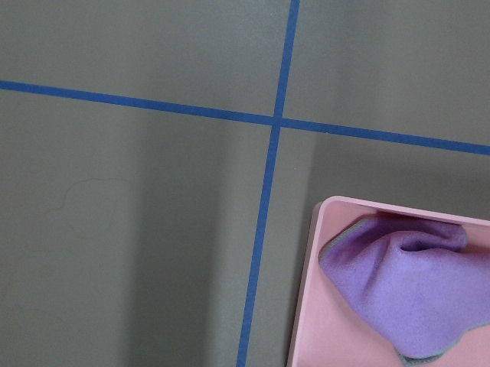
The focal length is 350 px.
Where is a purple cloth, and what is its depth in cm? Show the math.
Position in the image: (399, 269)
Opposite edges: (370, 216), (462, 334)
Apparent size = sqrt((462 - 370)**2 + (334 - 216)**2) = 150 px
True size ~ 14.8 cm
Distance from the camera = focal length * true size / apparent size = 350 * 14.8 / 150 = 34.5 cm
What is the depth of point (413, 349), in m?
0.346
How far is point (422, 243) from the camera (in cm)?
34.1
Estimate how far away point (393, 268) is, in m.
0.318
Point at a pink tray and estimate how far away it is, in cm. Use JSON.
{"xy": [331, 336], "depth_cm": 38.9}
